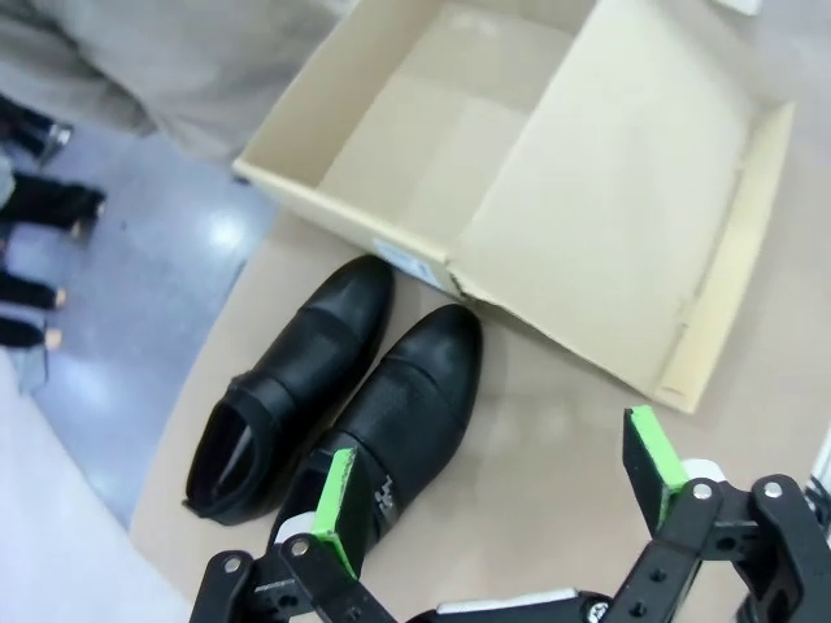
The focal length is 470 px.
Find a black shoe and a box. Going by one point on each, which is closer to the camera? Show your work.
Black shoe: pixel (275, 405), depth: about 34.4 cm
Box: pixel (566, 162), depth: about 31.0 cm
Comparison: 31.0 < 34.4
Closer: box
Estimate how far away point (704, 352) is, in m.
0.32
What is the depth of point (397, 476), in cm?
33.8
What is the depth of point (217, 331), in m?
0.48
